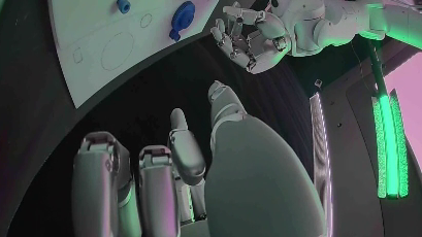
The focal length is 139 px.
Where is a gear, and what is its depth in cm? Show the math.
Position in the image: (181, 17)
Endpoints: (178, 27), (190, 2)
Size in pixels = √((190 − 178)² + (27 − 2)²) = 28 px
Real size ≈ 5.2 cm
Depth = focal length × real size ÷ size in pixels = 139 × 5.2 ÷ 28 = 25.8 cm
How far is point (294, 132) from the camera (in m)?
1.69
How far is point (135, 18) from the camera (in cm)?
16.5
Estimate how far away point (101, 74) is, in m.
0.18
